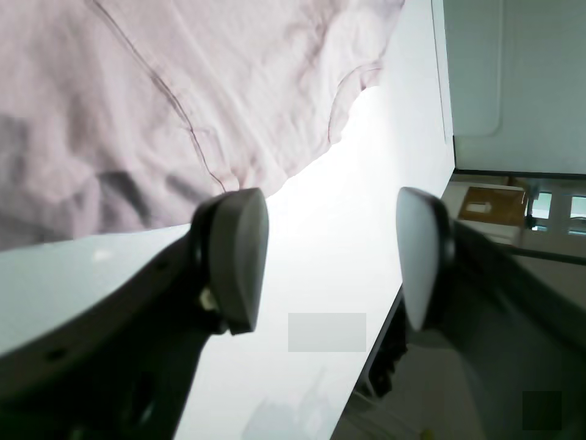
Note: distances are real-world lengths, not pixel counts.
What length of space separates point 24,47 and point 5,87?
2.1 centimetres

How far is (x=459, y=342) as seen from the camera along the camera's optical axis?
7.6 centimetres

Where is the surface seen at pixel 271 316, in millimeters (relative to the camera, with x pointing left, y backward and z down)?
(20, -332, 94)

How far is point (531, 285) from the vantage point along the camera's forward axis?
6.2cm

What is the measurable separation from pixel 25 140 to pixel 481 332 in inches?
8.27

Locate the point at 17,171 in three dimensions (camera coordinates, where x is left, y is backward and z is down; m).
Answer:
(0.132, -0.175, -0.023)

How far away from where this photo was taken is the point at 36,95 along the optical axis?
177 millimetres

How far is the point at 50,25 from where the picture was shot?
0.178 m

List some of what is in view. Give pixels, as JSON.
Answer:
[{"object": "T-shirt", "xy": [119, 91]}]

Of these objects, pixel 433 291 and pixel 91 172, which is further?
pixel 91 172

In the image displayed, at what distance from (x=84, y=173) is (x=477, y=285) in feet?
0.657

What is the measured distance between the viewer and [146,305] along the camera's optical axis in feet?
0.221

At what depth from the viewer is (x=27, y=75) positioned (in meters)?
0.175

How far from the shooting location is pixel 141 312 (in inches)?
2.59

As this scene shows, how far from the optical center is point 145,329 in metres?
0.067

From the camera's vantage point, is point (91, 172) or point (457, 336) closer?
point (457, 336)

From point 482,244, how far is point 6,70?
0.215 m
